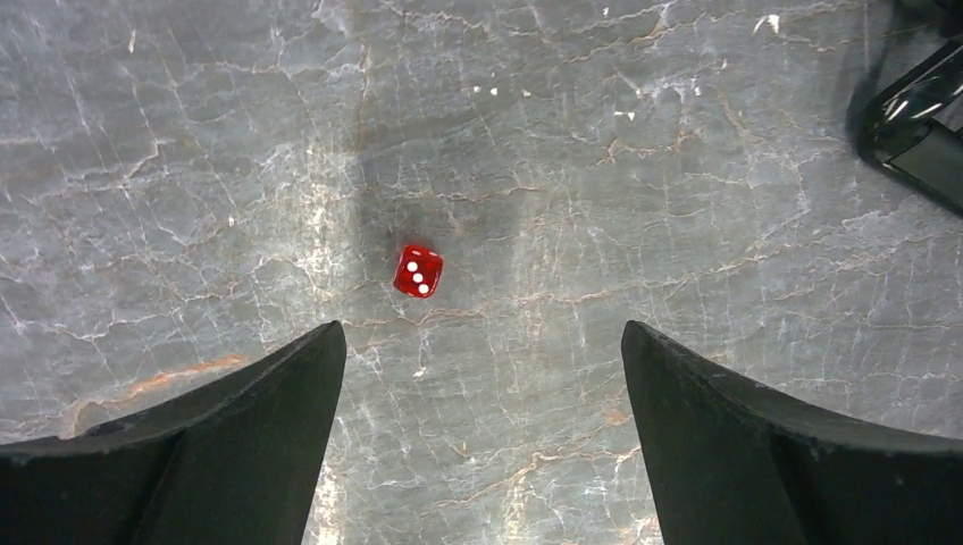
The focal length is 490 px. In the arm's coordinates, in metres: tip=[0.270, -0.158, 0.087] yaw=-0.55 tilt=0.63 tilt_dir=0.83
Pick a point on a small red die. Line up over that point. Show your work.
Small red die: at (419, 266)
Spot straight below the gripper: (460, 270)
Error right in the picture ≈ -0.019 m
Error up in the picture ≈ 0.007 m
Picture right, in the arm's axes = (cos(yaw), sin(yaw)) = (cos(-0.55), sin(-0.55)) = (0.853, -0.523)
Picture up, in the arm's axes = (-sin(yaw), cos(yaw)) = (0.523, 0.853)
Move = error right * picture right + error up * picture up = -0.019 * (0.853, -0.523) + 0.007 * (0.523, 0.853) = (-0.013, 0.016) m
Target = tip + move = (0.270, -0.158) + (-0.013, 0.016) = (0.257, -0.142) m
Length of the move = sqrt((-0.013)^2 + 0.016^2) = 0.021 m
Lined up already (within 0.02 m)? 0.021 >= 0.02, so no
